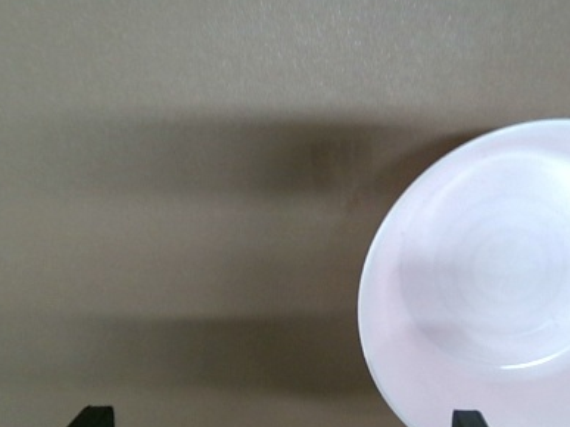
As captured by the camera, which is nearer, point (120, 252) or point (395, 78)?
point (395, 78)

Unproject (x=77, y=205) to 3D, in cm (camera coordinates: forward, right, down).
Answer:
(22.4, -7.9, -0.3)

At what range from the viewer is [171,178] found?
0.716 ft

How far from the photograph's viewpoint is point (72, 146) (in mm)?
219

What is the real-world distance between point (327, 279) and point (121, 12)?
0.407ft

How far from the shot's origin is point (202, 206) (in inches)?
8.65

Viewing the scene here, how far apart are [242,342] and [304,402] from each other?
0.119 ft

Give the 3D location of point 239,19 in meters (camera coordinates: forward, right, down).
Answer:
(0.203, -0.016, -0.069)

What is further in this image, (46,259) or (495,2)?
(46,259)

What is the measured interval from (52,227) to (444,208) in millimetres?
150

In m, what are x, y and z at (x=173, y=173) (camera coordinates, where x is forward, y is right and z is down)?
(0.218, -0.042, -0.015)

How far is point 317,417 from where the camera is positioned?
236mm

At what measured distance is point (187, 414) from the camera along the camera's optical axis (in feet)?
0.79

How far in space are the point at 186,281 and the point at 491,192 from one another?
121 millimetres

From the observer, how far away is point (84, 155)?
21.9cm

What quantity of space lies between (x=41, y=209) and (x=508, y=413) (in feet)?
0.63

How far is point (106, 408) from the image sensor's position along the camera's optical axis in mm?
151

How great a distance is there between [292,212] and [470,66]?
84mm

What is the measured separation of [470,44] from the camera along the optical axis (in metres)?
0.20

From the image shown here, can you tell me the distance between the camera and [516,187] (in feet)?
0.67
